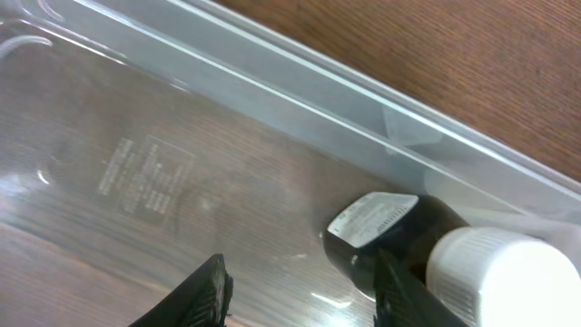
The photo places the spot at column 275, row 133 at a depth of 181 millimetres.
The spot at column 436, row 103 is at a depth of 194 millimetres.
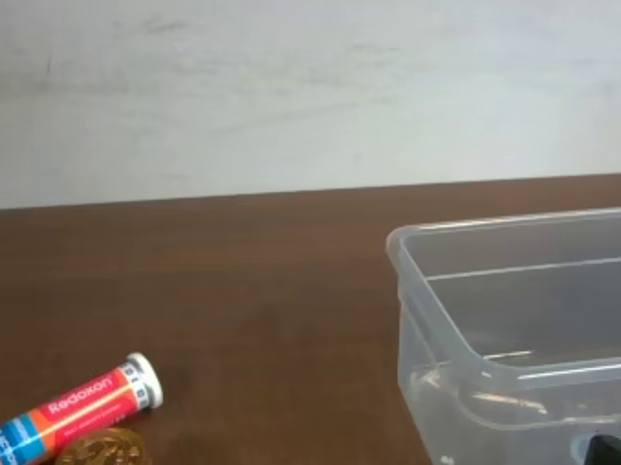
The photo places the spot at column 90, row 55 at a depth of 546 millimetres.
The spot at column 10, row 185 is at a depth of 590 millimetres.
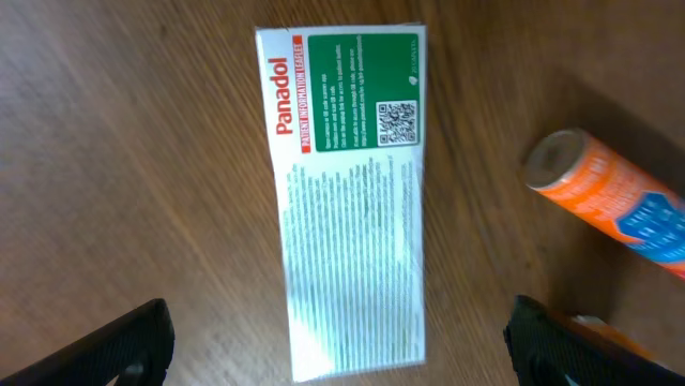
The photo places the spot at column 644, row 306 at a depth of 178 millimetres.
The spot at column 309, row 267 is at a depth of 133 millimetres.
